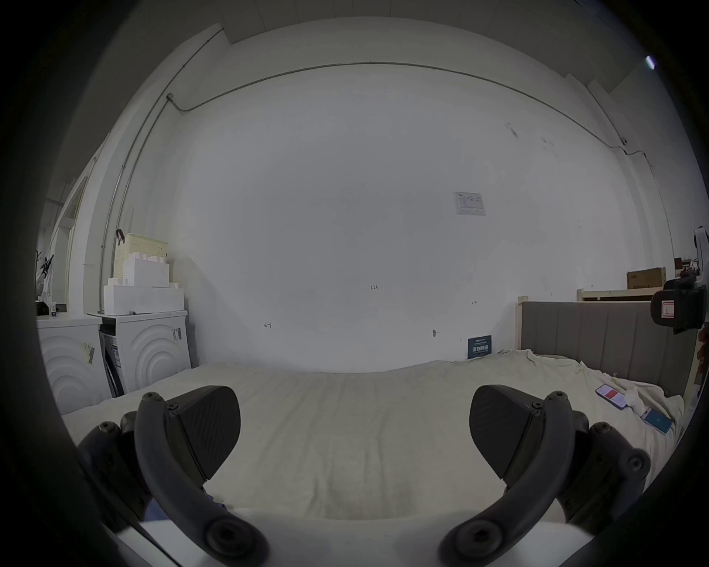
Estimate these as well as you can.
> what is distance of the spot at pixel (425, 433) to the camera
about 47.2 centimetres
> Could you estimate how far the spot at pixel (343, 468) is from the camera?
about 36.0 centimetres
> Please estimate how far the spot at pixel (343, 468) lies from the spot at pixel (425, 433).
about 25.3 centimetres
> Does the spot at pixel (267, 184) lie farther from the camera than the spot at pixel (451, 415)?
yes
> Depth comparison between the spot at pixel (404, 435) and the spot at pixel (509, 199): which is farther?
the spot at pixel (509, 199)
